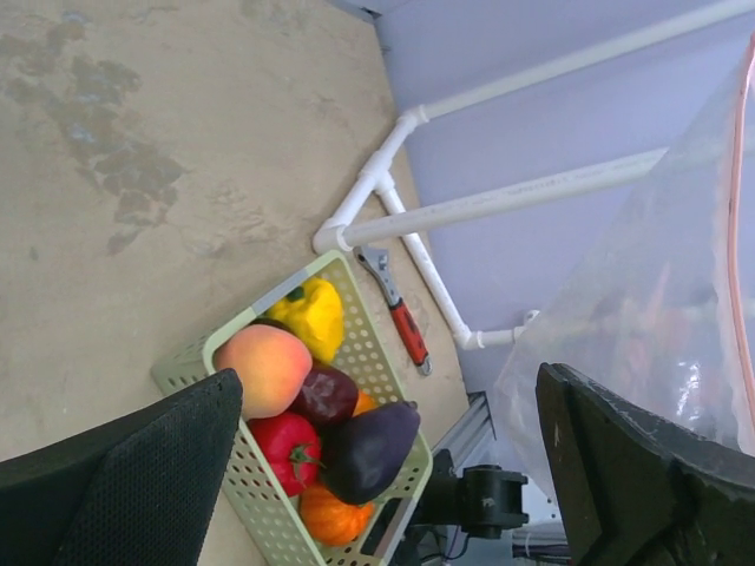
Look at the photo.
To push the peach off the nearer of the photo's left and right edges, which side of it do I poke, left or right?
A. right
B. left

A.

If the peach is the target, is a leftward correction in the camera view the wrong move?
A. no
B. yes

A.

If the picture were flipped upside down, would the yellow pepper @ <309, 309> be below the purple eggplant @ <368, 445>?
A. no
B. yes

B.

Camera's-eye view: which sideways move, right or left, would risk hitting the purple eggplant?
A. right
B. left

B.

